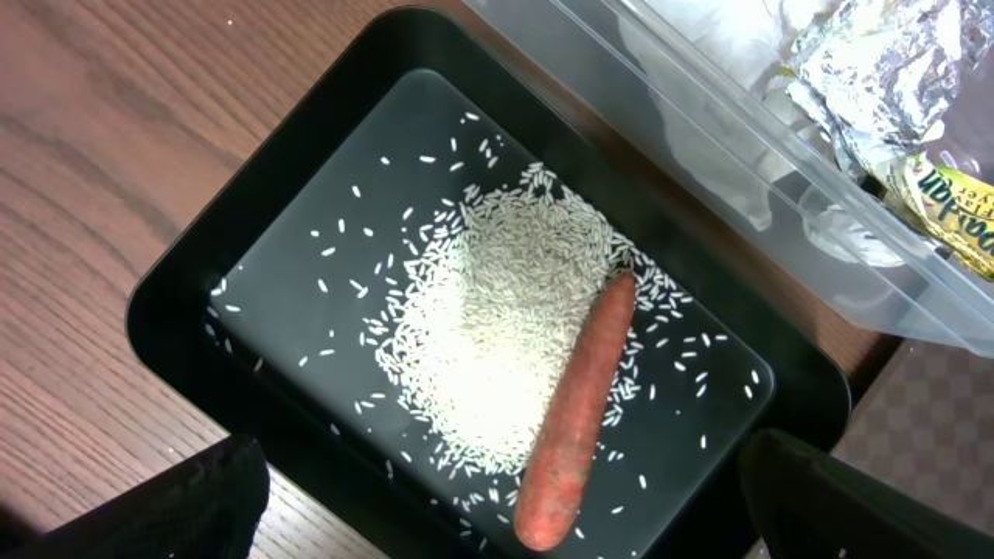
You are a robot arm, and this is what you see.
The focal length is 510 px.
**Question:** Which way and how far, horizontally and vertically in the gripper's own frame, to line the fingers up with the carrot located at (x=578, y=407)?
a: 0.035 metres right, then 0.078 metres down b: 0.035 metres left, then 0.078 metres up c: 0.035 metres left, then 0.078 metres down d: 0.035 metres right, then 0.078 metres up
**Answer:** a

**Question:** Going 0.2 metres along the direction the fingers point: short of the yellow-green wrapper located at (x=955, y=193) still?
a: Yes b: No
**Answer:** b

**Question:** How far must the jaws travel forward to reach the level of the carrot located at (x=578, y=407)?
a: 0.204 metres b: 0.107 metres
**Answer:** b

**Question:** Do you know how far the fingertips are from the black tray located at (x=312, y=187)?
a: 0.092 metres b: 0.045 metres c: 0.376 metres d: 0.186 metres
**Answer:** d

